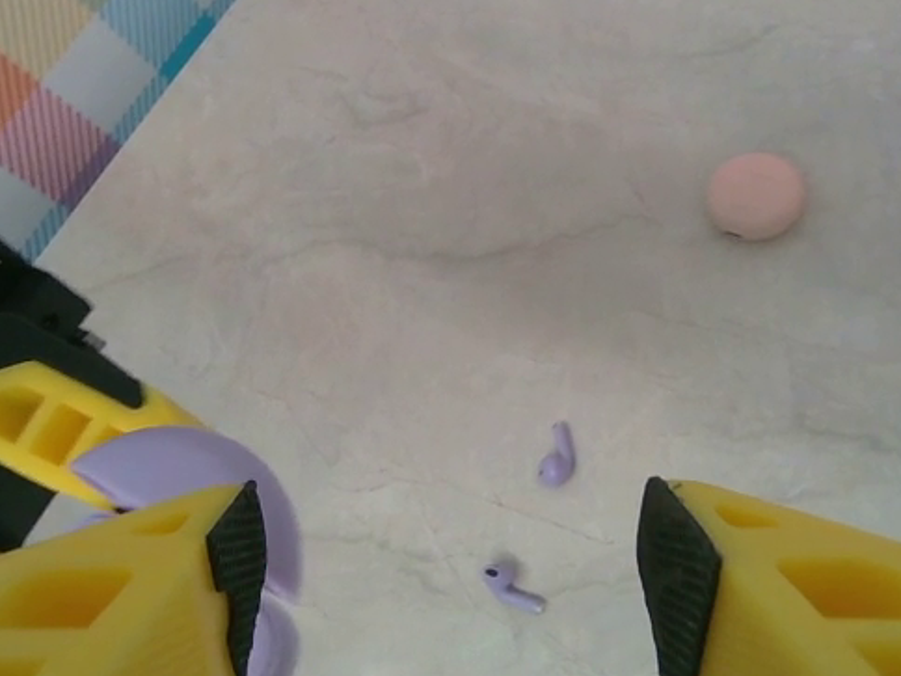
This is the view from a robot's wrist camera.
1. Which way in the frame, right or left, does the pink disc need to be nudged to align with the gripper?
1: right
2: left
2
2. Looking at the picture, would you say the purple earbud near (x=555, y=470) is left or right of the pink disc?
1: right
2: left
2
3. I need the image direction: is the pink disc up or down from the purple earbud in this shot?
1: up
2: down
1
